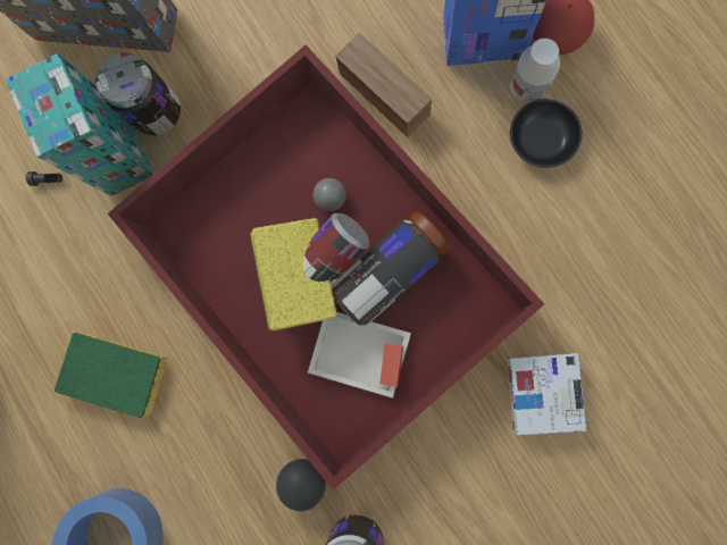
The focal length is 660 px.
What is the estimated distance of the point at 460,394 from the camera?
77.2 cm

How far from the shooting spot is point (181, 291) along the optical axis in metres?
0.733

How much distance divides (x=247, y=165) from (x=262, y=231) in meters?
0.149

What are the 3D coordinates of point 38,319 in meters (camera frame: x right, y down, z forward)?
(-0.405, 0.059, 0.819)

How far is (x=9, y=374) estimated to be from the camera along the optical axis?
31.99 inches

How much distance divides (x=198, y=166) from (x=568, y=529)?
605 mm

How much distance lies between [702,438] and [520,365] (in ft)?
0.737

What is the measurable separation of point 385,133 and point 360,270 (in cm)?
15.8

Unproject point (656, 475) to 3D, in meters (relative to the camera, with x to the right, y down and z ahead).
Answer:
(0.332, 0.230, 0.746)

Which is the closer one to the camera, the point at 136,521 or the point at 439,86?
the point at 136,521

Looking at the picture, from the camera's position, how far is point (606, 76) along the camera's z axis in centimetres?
80.7

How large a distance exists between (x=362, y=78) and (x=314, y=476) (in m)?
0.459

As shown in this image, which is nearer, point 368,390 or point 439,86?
point 368,390

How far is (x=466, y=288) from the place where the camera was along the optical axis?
2.571ft

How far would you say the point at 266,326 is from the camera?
2.607ft

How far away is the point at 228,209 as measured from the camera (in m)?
0.816

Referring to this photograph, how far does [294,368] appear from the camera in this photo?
2.578ft

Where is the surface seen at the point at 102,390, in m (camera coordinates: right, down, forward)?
(-0.307, 0.139, 0.774)

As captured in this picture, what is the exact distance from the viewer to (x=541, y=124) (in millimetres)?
801

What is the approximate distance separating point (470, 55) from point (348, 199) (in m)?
0.229

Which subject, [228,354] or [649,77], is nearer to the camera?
[228,354]
